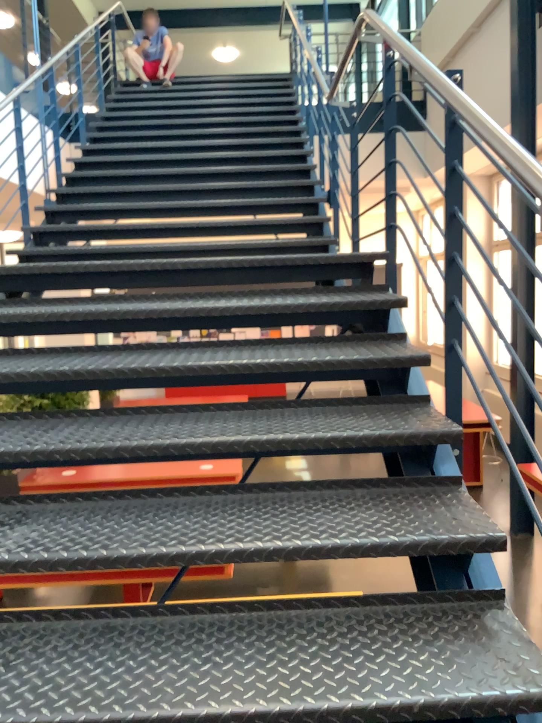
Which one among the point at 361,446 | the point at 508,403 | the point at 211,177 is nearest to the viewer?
the point at 508,403

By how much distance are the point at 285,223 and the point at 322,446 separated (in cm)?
284

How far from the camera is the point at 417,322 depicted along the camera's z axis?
2.33 m

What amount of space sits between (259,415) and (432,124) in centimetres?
117

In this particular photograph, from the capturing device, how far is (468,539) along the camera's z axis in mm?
1381

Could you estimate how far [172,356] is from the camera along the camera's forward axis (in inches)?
82.4

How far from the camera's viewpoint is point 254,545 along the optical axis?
139 cm

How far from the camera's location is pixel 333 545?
138cm

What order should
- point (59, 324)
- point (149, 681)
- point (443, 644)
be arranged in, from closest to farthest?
point (149, 681)
point (443, 644)
point (59, 324)

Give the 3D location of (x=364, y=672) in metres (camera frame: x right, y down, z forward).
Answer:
(0.18, 0.62, 1.17)

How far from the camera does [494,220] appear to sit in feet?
5.06

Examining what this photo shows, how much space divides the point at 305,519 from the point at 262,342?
872mm

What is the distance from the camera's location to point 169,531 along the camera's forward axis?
4.76 ft

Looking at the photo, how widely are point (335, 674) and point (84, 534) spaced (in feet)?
2.18

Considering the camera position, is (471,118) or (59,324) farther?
(59,324)

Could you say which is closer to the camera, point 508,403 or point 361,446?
point 508,403

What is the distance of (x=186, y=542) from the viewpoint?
1.39 metres

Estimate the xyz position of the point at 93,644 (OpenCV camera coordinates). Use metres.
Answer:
(-0.38, 0.62, 1.29)

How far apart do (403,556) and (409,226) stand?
4.55 ft

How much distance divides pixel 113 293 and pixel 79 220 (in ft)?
7.29

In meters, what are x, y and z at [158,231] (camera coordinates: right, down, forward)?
(-0.78, -0.85, 4.23)

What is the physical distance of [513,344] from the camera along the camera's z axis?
4.59 ft

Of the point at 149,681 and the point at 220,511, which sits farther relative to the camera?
the point at 220,511
